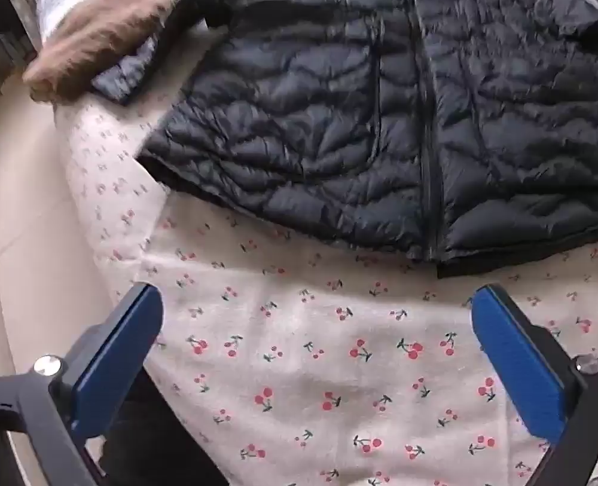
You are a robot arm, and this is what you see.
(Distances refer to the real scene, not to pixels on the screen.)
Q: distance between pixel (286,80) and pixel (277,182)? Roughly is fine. 110 mm
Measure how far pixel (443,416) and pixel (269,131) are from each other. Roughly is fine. 252 mm
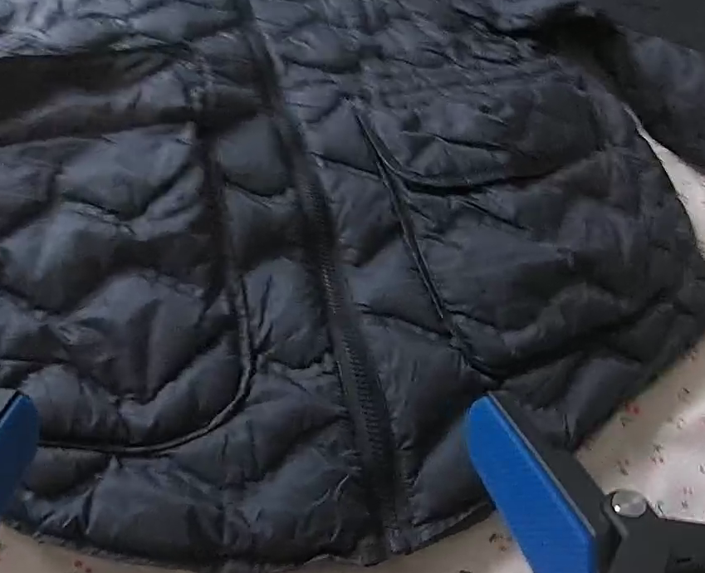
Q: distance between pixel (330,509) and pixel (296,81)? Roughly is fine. 290 mm
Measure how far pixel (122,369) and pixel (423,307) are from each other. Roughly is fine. 152 mm
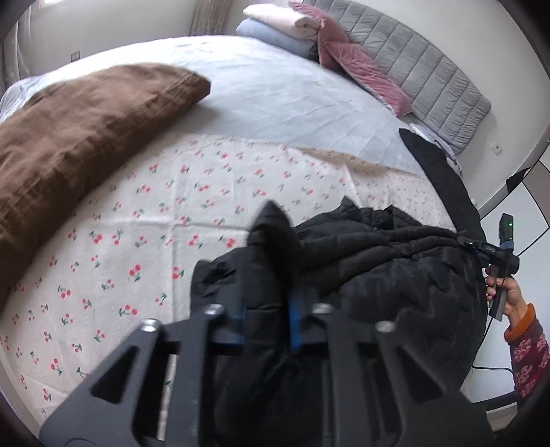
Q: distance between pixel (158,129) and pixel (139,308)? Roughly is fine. 255 mm
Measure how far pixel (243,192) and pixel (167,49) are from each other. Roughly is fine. 828 mm
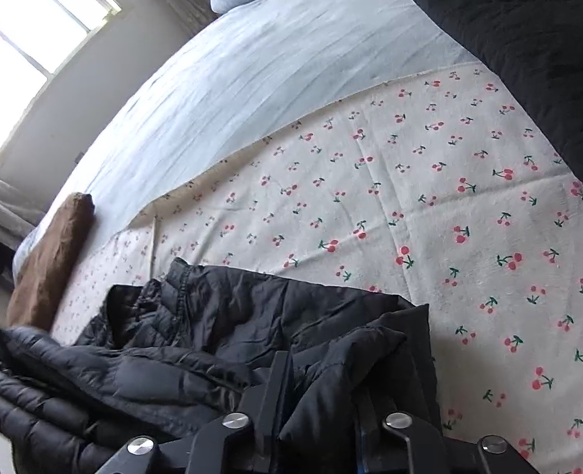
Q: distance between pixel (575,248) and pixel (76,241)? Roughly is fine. 760 mm
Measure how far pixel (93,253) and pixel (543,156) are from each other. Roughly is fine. 656 mm
